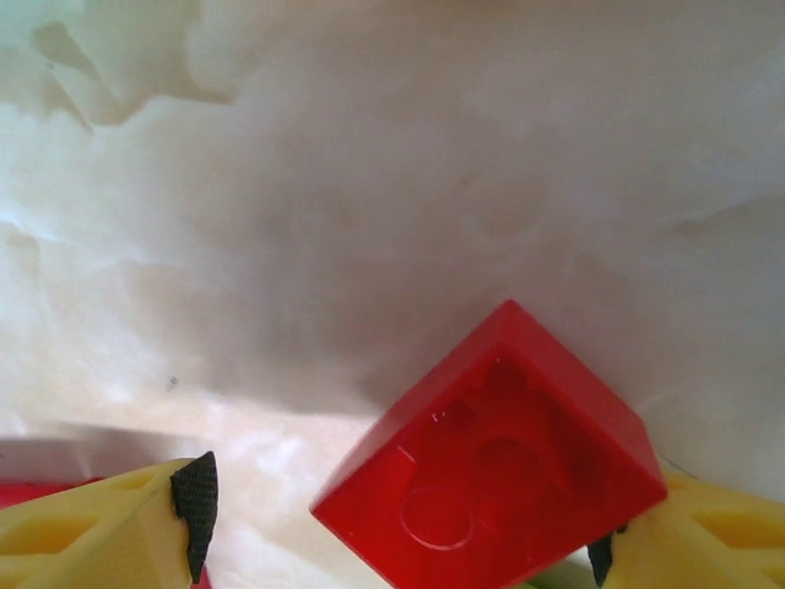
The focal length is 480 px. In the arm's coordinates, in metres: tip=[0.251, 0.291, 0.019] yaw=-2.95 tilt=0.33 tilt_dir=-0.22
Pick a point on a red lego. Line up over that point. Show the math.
Red lego: at (510, 459)
Spot straight below the gripper: (395, 482)
Offset right in the picture ~ 0.022 m
Offset up in the picture ~ 0.017 m
Picture right, in the arm's axes = (cos(yaw), sin(yaw)) = (cos(-2.95), sin(-2.95)) = (-0.982, -0.190)
Picture up, in the arm's axes = (-sin(yaw), cos(yaw)) = (0.190, -0.982)
Move = offset right * picture right + offset up * picture up = 0.022 * (-0.982, -0.190) + 0.017 * (0.190, -0.982) = (-0.018, -0.021) m
New position = tip + move = (0.251, 0.291) + (-0.018, -0.021) = (0.233, 0.270) m
Length of the move = sqrt((-0.018)**2 + (-0.021)**2) = 0.028 m
Lined up already (within 0.02 m)? 0.028 >= 0.02, so no
